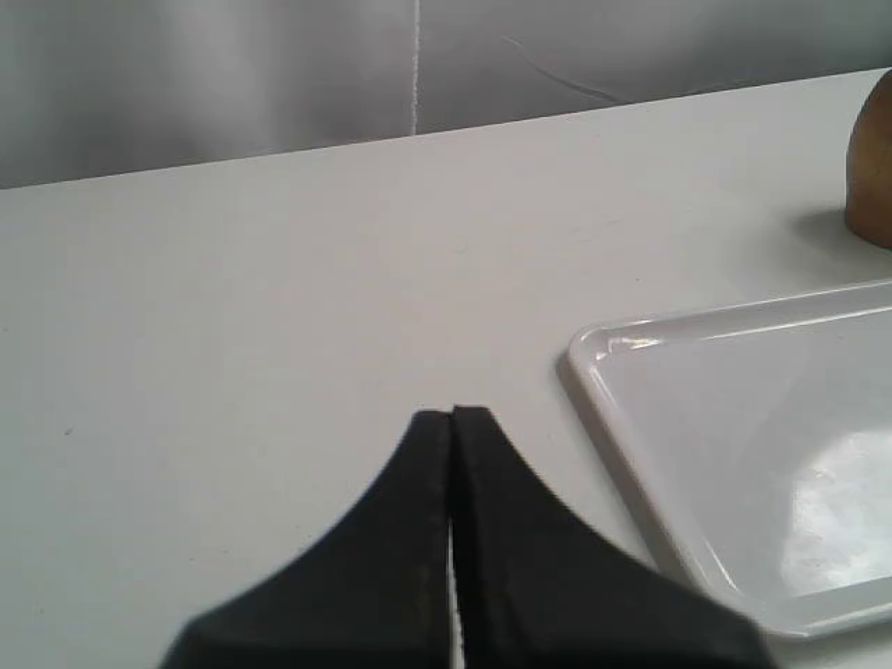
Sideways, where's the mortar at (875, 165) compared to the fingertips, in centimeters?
right by 25.6
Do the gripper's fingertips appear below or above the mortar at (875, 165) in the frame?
Below
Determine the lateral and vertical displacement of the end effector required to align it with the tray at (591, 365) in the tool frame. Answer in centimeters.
right by 7.7 and down by 8.6
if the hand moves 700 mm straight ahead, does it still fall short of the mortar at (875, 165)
Nope
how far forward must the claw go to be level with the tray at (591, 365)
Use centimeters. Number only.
22.7
